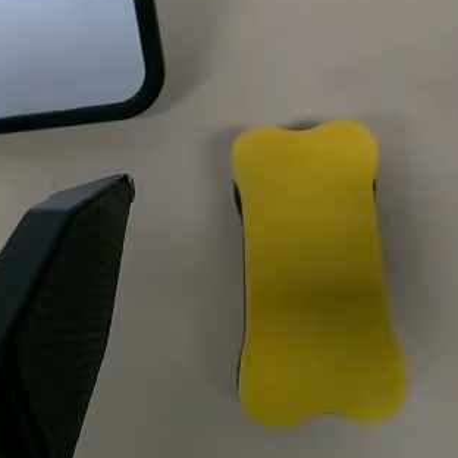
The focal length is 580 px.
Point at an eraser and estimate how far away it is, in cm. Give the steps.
Location: (317, 282)
Edge pixels: (307, 128), (325, 414)
Apparent span = √((325 − 307)² + (414 − 128)²) = 287 px
Actual span ≈ 6.8 cm
Distance from the camera = focal length × actual span ÷ apparent span = 580 × 6.8 ÷ 287 = 13.7 cm
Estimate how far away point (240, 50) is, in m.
0.177
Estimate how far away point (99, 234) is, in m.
0.085
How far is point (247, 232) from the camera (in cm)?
14.0
